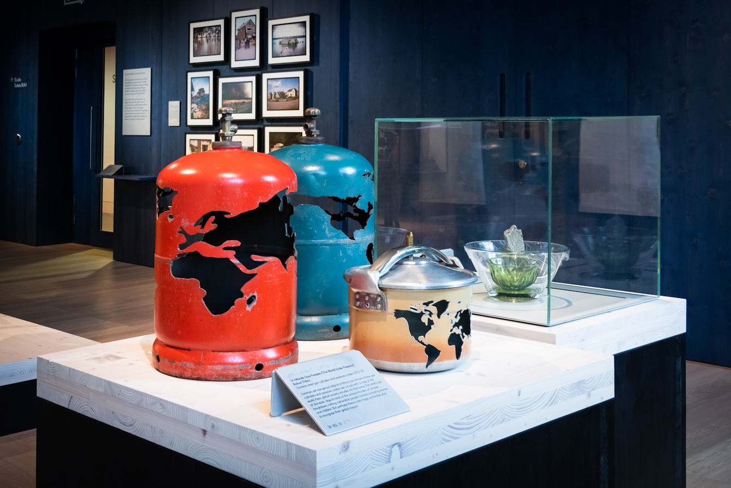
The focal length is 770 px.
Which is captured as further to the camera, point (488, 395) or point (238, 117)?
point (238, 117)

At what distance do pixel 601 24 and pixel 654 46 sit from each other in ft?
1.14

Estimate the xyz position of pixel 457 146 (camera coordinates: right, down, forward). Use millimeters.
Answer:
(242, -259, 2033)

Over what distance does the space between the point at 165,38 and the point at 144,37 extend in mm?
329

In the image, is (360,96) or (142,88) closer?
(360,96)

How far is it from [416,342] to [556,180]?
2.35ft

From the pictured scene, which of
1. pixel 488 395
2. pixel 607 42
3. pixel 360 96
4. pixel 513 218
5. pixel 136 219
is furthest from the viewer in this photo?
pixel 136 219

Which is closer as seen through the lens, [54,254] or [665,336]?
[665,336]

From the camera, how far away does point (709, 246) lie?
4.23m

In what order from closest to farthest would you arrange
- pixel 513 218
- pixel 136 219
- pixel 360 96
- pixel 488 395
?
pixel 488 395 → pixel 513 218 → pixel 360 96 → pixel 136 219

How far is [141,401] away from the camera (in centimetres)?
126

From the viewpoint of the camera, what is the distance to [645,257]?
7.32ft

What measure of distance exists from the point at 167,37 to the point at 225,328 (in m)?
7.02

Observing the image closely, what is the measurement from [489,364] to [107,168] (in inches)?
291

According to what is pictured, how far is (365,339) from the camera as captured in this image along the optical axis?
139cm

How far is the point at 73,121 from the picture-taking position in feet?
30.1

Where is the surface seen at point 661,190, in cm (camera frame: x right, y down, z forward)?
(168, -30, 436)

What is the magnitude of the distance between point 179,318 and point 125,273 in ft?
19.9

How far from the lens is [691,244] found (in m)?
4.29

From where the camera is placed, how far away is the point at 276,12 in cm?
684

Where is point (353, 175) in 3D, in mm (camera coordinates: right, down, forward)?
(-26, -152, 1706)

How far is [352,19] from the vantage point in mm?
6234

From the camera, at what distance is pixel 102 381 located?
133 centimetres
